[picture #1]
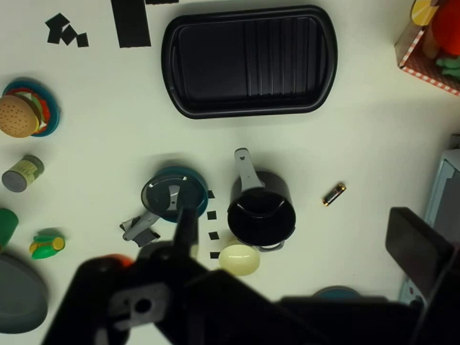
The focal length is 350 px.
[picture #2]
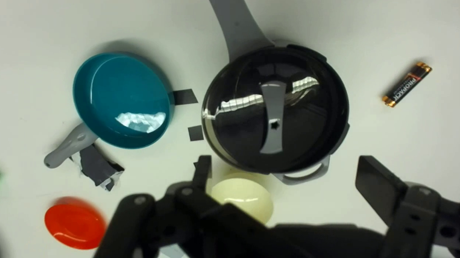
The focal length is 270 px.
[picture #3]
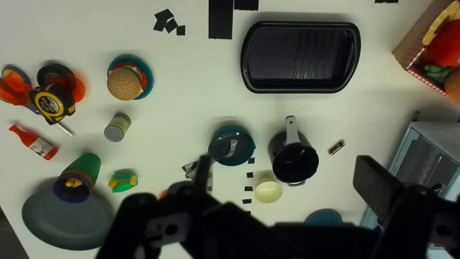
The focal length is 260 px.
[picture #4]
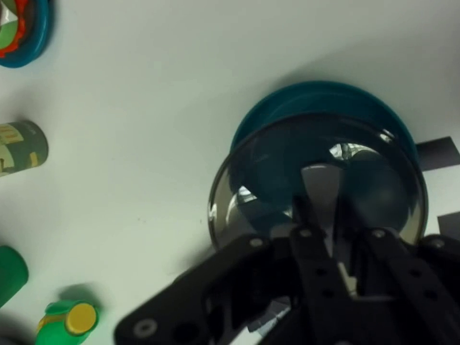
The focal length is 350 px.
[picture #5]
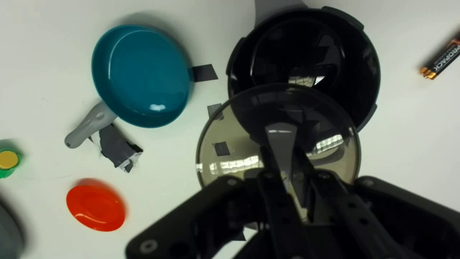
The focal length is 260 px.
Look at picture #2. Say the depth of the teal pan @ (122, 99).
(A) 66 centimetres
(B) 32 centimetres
B
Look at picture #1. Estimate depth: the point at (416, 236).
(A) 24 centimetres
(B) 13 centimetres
B
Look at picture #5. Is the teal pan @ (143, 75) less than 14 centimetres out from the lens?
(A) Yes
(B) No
B
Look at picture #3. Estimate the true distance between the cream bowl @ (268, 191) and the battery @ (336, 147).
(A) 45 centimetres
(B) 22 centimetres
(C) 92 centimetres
B
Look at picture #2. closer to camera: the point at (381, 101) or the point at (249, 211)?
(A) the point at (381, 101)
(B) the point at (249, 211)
A
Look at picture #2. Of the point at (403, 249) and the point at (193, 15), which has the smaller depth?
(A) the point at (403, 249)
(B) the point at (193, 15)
A
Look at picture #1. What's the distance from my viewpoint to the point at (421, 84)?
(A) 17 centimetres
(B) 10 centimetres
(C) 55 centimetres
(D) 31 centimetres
C
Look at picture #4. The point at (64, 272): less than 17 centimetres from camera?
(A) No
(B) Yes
A
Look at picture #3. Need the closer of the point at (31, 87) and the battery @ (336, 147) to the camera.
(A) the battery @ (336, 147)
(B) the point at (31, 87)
B
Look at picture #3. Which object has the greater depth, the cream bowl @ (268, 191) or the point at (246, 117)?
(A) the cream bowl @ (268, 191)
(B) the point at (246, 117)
A
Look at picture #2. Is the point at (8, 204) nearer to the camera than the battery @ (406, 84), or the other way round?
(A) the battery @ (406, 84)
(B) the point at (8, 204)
A
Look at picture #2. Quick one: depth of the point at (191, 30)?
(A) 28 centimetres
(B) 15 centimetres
A
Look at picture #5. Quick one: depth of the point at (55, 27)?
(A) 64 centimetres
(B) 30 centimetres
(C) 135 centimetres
B
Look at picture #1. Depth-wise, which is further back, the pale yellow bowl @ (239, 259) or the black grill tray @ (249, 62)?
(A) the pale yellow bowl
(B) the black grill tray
A
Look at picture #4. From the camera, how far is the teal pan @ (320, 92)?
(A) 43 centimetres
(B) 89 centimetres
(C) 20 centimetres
C
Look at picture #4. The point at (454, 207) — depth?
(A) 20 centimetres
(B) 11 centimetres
A
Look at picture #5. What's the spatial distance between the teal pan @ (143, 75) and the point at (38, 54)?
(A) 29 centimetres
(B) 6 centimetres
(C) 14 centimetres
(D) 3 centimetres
C
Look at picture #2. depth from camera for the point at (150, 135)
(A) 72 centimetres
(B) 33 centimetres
B
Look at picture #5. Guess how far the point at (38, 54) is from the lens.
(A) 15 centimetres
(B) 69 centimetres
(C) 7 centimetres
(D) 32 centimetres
D
